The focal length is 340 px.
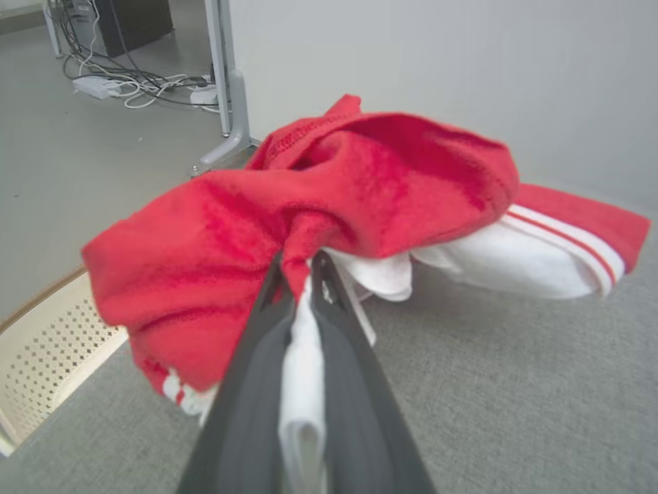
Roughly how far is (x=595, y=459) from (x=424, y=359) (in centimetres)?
7.6

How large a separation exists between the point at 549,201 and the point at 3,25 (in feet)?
8.34

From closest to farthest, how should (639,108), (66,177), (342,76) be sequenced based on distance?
(639,108), (342,76), (66,177)

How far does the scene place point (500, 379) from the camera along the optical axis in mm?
163

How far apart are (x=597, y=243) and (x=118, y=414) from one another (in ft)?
0.68

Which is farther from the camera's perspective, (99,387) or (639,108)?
(639,108)

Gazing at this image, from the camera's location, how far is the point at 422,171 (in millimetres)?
116

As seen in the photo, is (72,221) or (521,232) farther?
(72,221)

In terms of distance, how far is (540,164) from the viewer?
0.56 metres

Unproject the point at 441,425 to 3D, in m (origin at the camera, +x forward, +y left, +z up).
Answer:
(0.147, -0.048, -0.077)

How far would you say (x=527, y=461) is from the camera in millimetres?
139

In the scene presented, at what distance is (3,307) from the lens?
1.837ft

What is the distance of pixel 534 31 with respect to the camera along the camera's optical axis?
46.0cm

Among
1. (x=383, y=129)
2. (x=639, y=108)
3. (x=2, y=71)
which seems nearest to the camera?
(x=383, y=129)

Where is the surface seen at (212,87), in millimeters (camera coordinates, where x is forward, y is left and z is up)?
(1167, 418, 576)

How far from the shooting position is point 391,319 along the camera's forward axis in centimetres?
18.3

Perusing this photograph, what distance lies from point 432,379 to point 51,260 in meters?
0.78

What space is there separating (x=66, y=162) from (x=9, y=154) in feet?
0.65

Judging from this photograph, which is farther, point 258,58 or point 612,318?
point 258,58

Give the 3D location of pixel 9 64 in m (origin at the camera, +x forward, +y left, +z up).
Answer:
(1.330, 1.421, 0.814)

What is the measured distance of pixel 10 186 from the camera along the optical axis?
781mm

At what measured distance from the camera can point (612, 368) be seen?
0.17 meters

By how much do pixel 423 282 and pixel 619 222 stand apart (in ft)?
0.31
